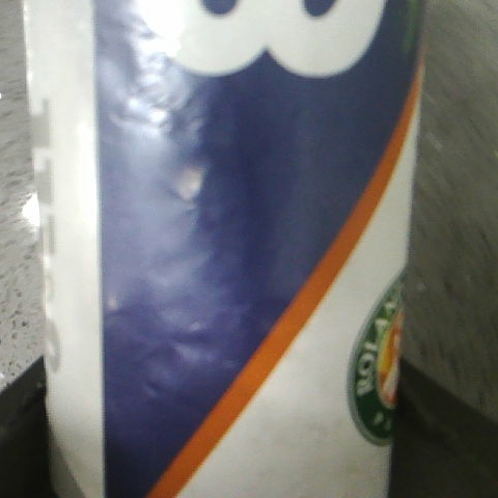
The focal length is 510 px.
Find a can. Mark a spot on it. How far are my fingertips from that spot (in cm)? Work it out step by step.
Where the fingertips would meet: at (213, 376), depth ≈ 11.7 cm
Can: at (225, 144), depth ≈ 7.0 cm
Forward = object depth - fingertip depth = 7.0 - 11.7 = -4.7 cm
Right of the fingertips ≈ 0.1 cm
Down from the fingertips ≈ -4.5 cm
Total distance = sqrt(forward^2 + right^2 + down^2) = sqrt((-4.7)^2 + 0.1^2 + (-4.5)^2) = 6.5 cm
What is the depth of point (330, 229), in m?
0.08
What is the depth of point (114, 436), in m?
0.08
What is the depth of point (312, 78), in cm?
7.0
